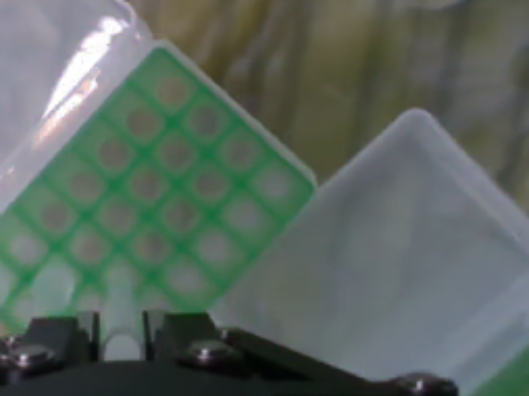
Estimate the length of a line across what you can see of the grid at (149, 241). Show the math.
True size ≈ 8.2 cm
Edge pixels: (57, 156), (213, 301)
Apparent size = √((213 − 57)² + (301 − 156)²) = 213 px
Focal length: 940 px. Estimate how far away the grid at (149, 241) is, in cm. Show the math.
Distance = focal length × true size / apparent size = 940 × 8.2 / 213 = 36.2 cm
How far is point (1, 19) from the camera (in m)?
0.489
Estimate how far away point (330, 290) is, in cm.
49.3
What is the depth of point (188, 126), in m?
0.357
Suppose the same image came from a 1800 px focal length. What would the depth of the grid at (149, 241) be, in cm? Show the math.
Distance = focal length × true size / apparent size = 1800 × 8.2 / 213 = 69.3 cm
